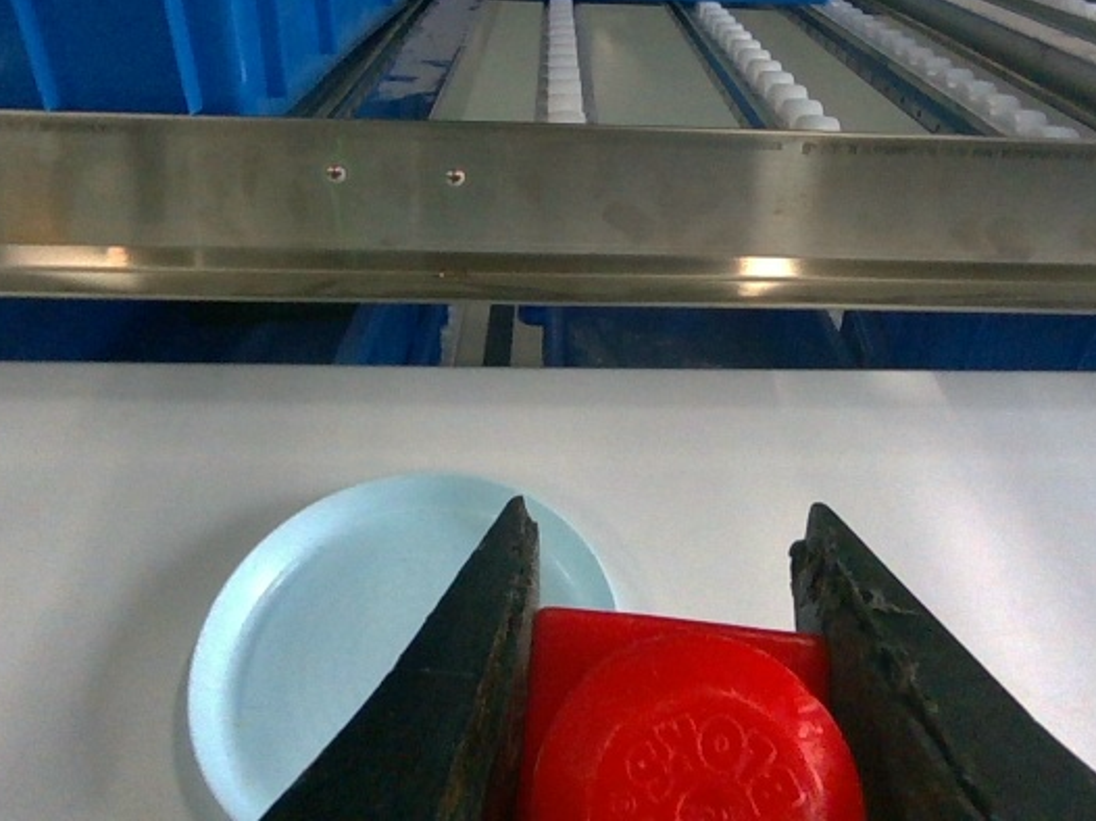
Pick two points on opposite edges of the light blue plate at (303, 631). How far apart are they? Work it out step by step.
Actual size ≈ 15.8 cm
Endpoints: (201, 763), (424, 475)
Apparent size = √((424 − 201)² + (763 − 475)²) = 364 px
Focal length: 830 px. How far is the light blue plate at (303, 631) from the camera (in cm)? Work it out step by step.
Depth = focal length × actual size / apparent size = 830 × 15.8 / 364 = 36.0 cm
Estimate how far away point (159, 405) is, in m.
0.480
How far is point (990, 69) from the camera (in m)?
0.700
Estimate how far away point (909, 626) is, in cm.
7.3
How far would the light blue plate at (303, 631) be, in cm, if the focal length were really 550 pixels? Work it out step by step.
Depth = focal length × actual size / apparent size = 550 × 15.8 / 364 = 23.9 cm
